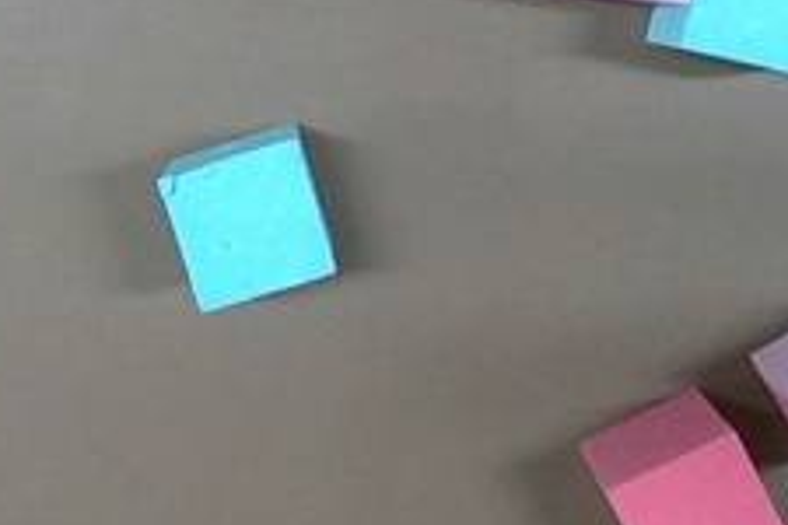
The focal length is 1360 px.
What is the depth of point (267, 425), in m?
0.635
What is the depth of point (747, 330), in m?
0.618
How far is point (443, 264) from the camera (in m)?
0.619
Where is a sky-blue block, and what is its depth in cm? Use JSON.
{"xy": [243, 201], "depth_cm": 55.4}
